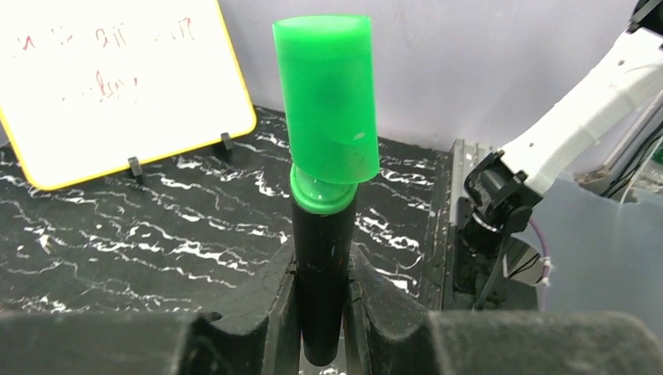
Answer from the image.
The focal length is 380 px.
Give an estimate of the distance between the green pen cap located at (327, 95) and the point at (626, 99). Don't use digits.
forty-eight centimetres
Give me the range from the camera to the point at (155, 106). Don't use digits.
sixty-one centimetres
Is it the case that the green pen cap located at (327, 95) lies farther from the camera than the short black pen located at (323, 268)?
nope
what is distance of the point at (358, 104) to the camera
Don't use digits.
seven centimetres
Tell me the distance from the viewpoint to the point at (92, 254). Don't use digits.
forty-eight centimetres
